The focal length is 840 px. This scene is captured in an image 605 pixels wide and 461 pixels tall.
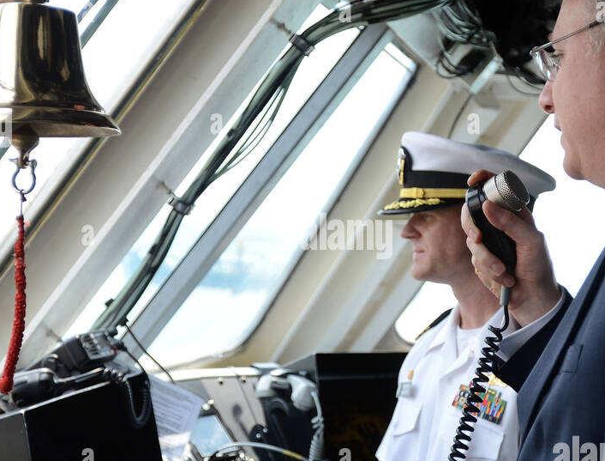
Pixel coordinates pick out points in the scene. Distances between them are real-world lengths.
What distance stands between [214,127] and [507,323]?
4.66 ft

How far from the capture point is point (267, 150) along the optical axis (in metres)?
3.66

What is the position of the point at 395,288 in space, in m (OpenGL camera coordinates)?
(0.54, -0.33, -4.87)

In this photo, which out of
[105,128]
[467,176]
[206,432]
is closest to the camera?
[105,128]

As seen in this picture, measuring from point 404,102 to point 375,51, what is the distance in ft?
2.29

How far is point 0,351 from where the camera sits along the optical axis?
2625 millimetres

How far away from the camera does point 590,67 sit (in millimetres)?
1156

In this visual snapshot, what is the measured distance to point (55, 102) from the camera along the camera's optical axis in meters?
1.26

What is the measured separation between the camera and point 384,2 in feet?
9.22

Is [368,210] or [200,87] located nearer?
[200,87]

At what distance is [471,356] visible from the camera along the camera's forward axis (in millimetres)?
2040

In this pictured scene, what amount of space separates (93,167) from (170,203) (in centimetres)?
31

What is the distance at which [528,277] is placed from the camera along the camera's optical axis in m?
1.61

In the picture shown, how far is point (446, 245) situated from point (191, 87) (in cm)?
98

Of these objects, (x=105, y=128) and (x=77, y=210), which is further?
(x=77, y=210)

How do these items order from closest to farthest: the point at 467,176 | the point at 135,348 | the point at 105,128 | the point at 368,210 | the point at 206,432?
1. the point at 105,128
2. the point at 467,176
3. the point at 206,432
4. the point at 135,348
5. the point at 368,210

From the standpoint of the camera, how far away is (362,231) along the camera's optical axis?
4.53 metres

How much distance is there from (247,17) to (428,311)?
11.5 feet

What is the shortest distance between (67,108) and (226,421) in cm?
205

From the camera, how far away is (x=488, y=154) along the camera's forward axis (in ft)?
7.54

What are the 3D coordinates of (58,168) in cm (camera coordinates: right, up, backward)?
(-73, 18, -257)

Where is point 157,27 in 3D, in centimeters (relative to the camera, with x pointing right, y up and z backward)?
(-44, 61, -263)
